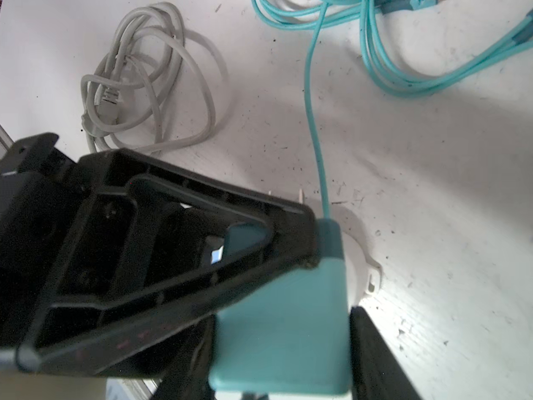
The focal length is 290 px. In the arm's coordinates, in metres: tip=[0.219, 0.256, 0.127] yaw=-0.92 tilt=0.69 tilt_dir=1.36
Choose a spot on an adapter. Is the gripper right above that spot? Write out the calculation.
Adapter: pixel (284, 319)
Going straight down, the gripper lands at: (281, 322)
Error right in the picture ≈ 0.007 m
Error up in the picture ≈ 0.008 m
Picture right, in the arm's axes = (cos(yaw), sin(yaw)) = (cos(-0.92), sin(-0.92)) = (0.606, -0.796)
Picture up, in the arm's axes = (-sin(yaw), cos(yaw)) = (0.796, 0.606)
Move = error right * picture right + error up * picture up = 0.007 * (0.606, -0.796) + 0.008 * (0.796, 0.606) = (0.011, -0.001) m
Goal = tip + move = (0.219, 0.256) + (0.011, -0.001) = (0.230, 0.255) m
Distance to move = sqrt(0.011^2 + (-0.001)^2) = 0.011 m
Lined up (within 0.02 m)? 0.011 < 0.02, so yes
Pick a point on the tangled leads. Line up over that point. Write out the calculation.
Tangled leads: pixel (365, 21)
Going straight down, the gripper lands at: (281, 322)
Error right in the picture ≈ 0.009 m
Error up in the picture ≈ 0.137 m
Picture right, in the arm's axes = (cos(yaw), sin(yaw)) = (cos(-0.92), sin(-0.92)) = (0.606, -0.796)
Picture up, in the arm's axes = (-sin(yaw), cos(yaw)) = (0.796, 0.606)
Move = error right * picture right + error up * picture up = 0.009 * (0.606, -0.796) + 0.137 * (0.796, 0.606) = (0.115, 0.076) m
Goal = tip + move = (0.219, 0.256) + (0.115, 0.076) = (0.334, 0.332) m
Distance to move = sqrt(0.115^2 + 0.076^2) = 0.138 m
Already lined up (within 0.02 m)? 0.138 >= 0.02, so no
